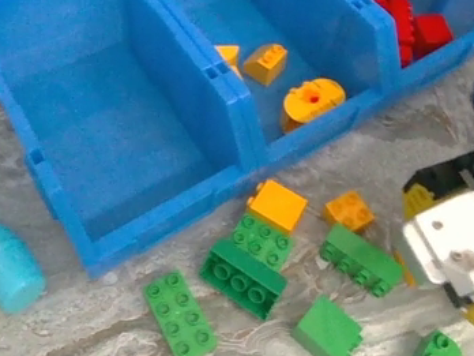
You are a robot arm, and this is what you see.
Operator: Would someone be mistaken to describe the blue tray seen at (x=140, y=131) as bigger than the orange lego seen at (x=277, y=206)?
Robot: no
Operator: Which has fewer pixel columns between it and the image's right edge: the orange-yellow brick seen at (x=346, y=210) or the teal tube?
Robot: the orange-yellow brick
Operator: Poking the blue tray seen at (x=140, y=131) so it moves toward the image's vertical centre line: right or left side?
Robot: left
Operator: Using top-left origin pixel coordinates, which of the orange lego seen at (x=277, y=206) or the teal tube has the minimum vertical coordinate?
Robot: the orange lego
Operator: From the camera's view, to catch the teal tube before it topples sideways into the orange lego seen at (x=277, y=206), put the support on its right or left side?
Robot: right
Operator: Suppose the planner flips the frame vertically. Which side, left or right, holds the orange-yellow brick seen at (x=346, y=210)?
Robot: right
